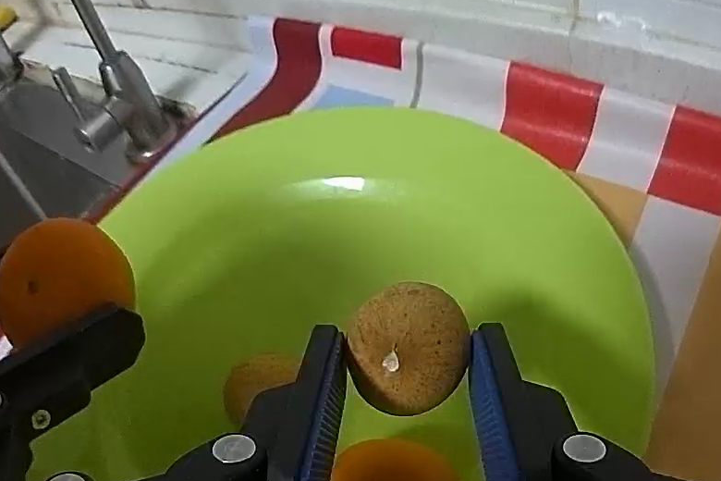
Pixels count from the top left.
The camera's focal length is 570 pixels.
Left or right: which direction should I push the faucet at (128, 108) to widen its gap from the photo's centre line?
left

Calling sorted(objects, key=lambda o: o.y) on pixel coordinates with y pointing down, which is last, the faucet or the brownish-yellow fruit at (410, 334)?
the brownish-yellow fruit

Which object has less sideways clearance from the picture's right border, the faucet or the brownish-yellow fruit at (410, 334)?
the brownish-yellow fruit

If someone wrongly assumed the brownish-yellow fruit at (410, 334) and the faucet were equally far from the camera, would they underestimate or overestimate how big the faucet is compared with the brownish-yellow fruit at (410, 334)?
underestimate

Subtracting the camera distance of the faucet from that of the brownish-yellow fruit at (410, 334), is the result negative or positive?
negative

